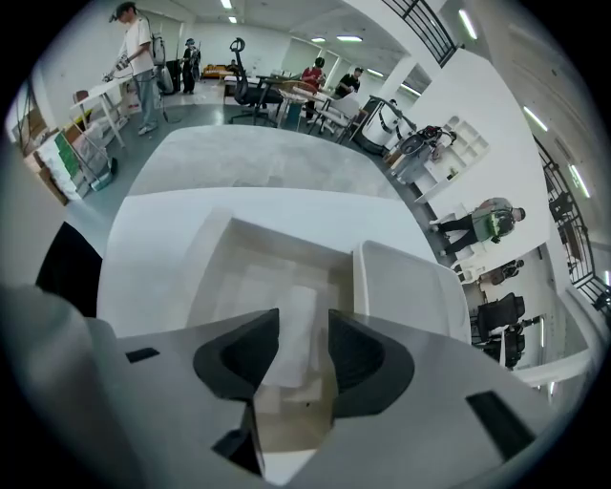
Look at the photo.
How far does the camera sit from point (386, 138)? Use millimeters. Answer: About 2321 millimeters.
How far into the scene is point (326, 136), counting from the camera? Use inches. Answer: About 84.4 inches.
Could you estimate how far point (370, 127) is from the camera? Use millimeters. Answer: About 2124 millimeters.
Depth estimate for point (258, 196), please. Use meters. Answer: About 0.209 meters.
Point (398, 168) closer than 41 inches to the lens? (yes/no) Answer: No.
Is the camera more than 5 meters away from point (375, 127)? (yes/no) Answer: No.
